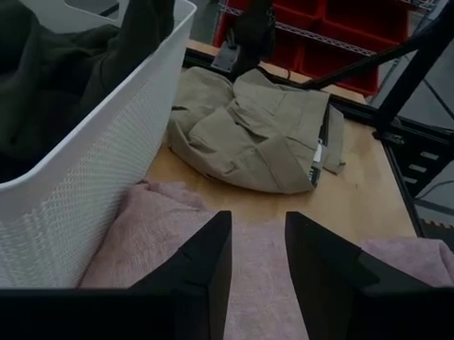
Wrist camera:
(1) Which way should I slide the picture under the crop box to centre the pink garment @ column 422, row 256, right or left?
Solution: Left.
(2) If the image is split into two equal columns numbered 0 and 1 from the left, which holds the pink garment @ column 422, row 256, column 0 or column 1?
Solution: Column 1.
